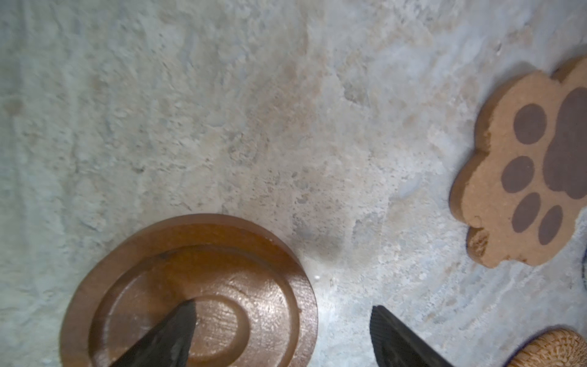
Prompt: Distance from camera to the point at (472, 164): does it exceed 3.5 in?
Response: Yes

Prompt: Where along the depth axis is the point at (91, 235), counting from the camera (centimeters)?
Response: It's about 8.6 cm away.

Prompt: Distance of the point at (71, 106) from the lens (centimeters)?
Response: I'd say 7.6 cm.

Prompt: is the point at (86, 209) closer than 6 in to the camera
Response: Yes

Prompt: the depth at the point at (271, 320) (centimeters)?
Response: About 10.5 cm.

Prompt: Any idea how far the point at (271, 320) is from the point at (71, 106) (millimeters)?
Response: Estimated: 119 mm.

